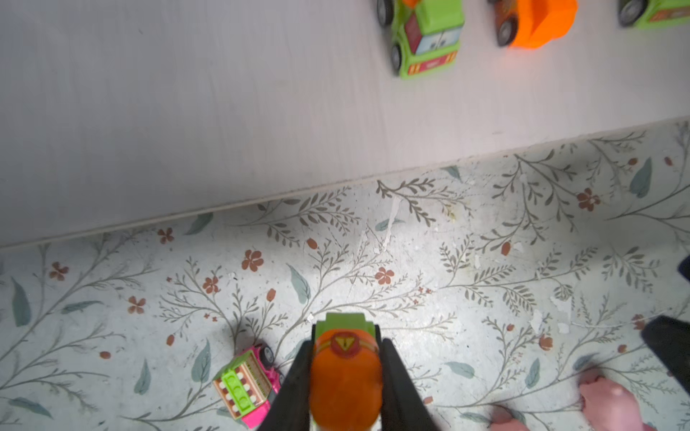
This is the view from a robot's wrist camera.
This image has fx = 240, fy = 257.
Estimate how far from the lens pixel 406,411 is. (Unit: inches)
Roughly 2.4 in from the viewpoint.

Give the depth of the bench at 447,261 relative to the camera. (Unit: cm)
About 19.6 cm.

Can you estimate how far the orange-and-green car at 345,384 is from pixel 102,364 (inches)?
About 8.7 in, straight-line.

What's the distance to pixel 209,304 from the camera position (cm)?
It's roughly 18.9 cm from the lens.

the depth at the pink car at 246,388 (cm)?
The camera is 15.8 cm from the pink car at 246,388.

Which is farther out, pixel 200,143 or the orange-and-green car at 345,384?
Pixel 200,143 lies farther out.

